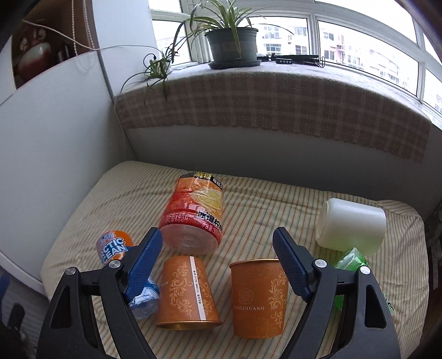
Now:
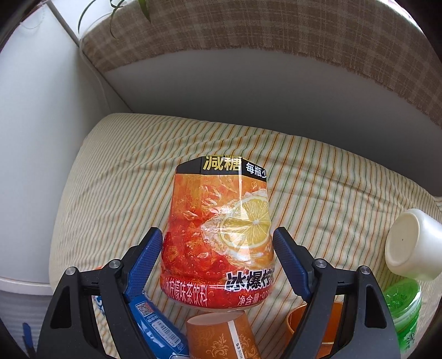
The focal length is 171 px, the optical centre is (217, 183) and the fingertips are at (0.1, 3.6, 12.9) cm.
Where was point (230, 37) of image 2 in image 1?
[212, 119]
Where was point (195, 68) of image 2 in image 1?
[191, 138]
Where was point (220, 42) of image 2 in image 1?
[206, 122]
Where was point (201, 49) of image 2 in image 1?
[195, 126]
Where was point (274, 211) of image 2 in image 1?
[227, 214]
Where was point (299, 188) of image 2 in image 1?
[243, 203]
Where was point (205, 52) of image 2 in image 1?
[198, 127]
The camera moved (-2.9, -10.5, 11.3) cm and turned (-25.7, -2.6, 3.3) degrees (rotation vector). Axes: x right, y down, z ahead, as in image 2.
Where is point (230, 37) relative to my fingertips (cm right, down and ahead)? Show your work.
In image 1: (212, 119)
Lens distortion: too large to triangulate
Depth by eye ≈ 17.2 cm
Right of the camera ≈ 1.8 cm
Down from the camera ≈ -20.3 cm
From the fingertips = (right, down, depth) − fingertips = (1.8, -20.3, 17.2) − (0.1, 3.6, 12.9) = (1.7, -23.9, 4.3) cm
If I closed now, would that point be between the fingertips? no
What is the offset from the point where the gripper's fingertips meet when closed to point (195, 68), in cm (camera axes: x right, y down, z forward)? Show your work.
In image 1: (191, 138)
Lens distortion: too large to triangulate
Depth by eye ≈ 24.4 cm
Right of the camera ≈ -3.8 cm
Down from the camera ≈ -20.0 cm
From the fingertips = (right, down, depth) − fingertips = (-3.8, -20.0, 24.4) − (0.1, 3.6, 12.9) = (-3.9, -23.6, 11.5) cm
If I closed now, would that point be between the fingertips? no
